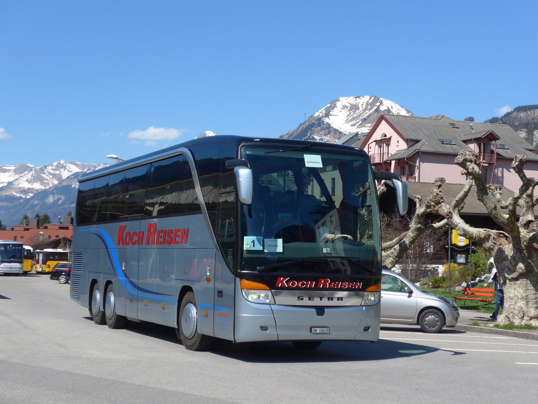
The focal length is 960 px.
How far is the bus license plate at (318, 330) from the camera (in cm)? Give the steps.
Endpoints: (310, 330), (329, 330)
Physical size ≈ 30.1 cm
Size in pixels = 329 − 310 = 19 px
Distance from the camera = focal length × physical size ÷ size in pixels = 960 × 30.1 ÷ 19 = 1520.8 cm
